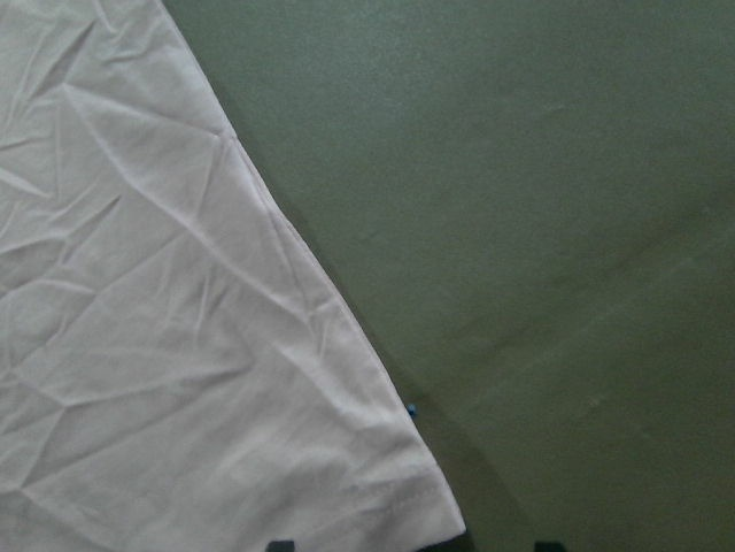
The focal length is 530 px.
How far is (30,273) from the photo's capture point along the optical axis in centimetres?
19.9

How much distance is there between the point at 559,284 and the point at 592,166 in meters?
0.039

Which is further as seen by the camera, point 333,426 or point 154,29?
point 154,29

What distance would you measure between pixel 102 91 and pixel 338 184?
104 mm

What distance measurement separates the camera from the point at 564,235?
0.163m

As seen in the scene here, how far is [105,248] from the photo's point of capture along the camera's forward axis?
0.194 metres

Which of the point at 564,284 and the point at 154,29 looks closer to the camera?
the point at 564,284

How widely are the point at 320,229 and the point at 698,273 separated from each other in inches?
4.55

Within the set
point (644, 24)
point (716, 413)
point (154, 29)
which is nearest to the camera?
point (716, 413)

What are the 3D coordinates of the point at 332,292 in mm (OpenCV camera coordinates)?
(-12, 6, 175)

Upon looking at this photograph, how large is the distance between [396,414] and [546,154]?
94 millimetres

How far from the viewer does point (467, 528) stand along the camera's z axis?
0.507 ft

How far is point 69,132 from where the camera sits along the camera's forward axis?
0.205 m

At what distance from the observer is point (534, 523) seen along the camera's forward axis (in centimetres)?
15.1

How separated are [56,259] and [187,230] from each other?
54 mm

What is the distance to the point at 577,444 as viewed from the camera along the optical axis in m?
0.153

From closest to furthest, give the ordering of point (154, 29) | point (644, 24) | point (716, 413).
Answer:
point (716, 413) → point (644, 24) → point (154, 29)

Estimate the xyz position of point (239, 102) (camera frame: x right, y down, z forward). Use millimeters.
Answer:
(-47, -62, 194)

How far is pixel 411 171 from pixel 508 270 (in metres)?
0.045

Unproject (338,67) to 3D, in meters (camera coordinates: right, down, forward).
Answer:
(-0.011, -0.073, 0.188)

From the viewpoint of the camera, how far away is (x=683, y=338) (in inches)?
5.97

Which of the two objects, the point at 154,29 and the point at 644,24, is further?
the point at 154,29

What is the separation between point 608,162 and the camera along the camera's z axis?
16.4 cm
